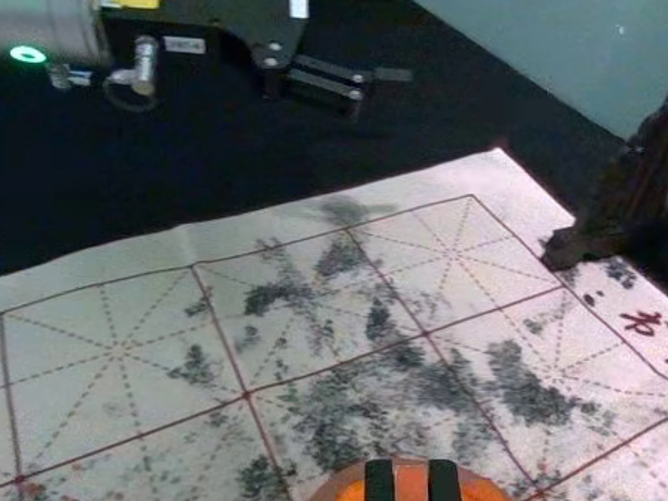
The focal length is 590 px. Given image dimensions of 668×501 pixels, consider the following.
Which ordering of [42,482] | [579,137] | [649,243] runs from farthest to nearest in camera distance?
[579,137] → [649,243] → [42,482]

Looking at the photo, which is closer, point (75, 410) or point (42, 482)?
point (42, 482)

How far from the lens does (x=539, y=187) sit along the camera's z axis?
0.414 meters

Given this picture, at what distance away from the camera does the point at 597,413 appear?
27.0cm

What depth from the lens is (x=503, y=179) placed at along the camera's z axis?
420mm

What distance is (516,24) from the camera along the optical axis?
55.5cm

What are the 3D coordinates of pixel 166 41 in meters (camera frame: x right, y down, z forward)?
(-0.080, -0.100, 0.295)

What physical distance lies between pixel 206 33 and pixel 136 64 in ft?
0.118

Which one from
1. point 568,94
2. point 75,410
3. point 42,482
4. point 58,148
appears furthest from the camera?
point 568,94

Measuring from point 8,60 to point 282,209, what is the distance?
166 mm

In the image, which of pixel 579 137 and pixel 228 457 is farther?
pixel 579 137

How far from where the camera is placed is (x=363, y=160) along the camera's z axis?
0.436 meters

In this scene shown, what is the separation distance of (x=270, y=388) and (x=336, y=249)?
11.0 centimetres

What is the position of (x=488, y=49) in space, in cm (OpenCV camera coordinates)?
(15.8, -20.4, 59.9)

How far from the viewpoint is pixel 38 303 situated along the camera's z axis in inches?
12.65

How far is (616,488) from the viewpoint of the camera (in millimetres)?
239

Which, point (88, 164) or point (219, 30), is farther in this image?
point (88, 164)

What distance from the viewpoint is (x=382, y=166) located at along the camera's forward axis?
43.2cm

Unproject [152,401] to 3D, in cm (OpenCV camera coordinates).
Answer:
(-8.4, 7.1, 27.6)

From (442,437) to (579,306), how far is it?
12.4 centimetres

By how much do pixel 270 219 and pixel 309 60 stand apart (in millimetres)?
121

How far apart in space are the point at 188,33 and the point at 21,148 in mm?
215

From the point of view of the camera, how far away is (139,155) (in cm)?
43.4
